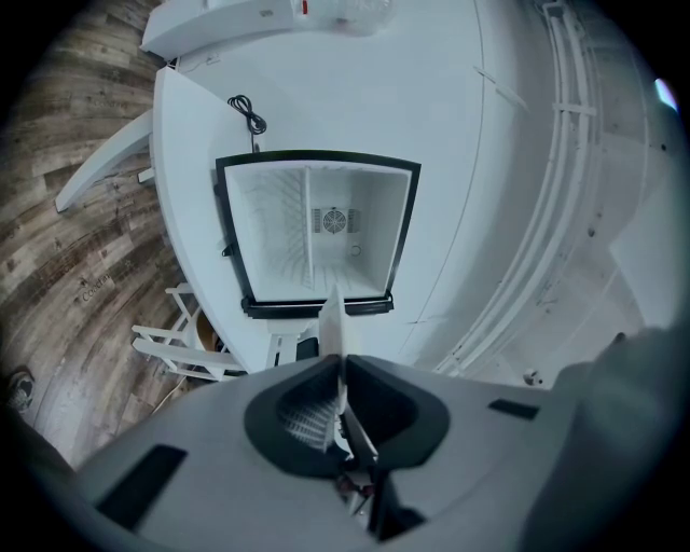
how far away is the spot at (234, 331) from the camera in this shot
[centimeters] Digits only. 39.1
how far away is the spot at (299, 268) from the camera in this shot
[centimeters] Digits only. 60.1
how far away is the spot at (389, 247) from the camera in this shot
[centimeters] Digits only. 45.8
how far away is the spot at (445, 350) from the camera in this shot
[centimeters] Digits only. 241.4
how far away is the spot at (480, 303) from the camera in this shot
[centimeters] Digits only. 174.2
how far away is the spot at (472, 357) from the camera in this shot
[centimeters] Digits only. 157.8
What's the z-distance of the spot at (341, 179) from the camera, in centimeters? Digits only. 49.3
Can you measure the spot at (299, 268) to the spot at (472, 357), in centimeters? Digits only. 227.0
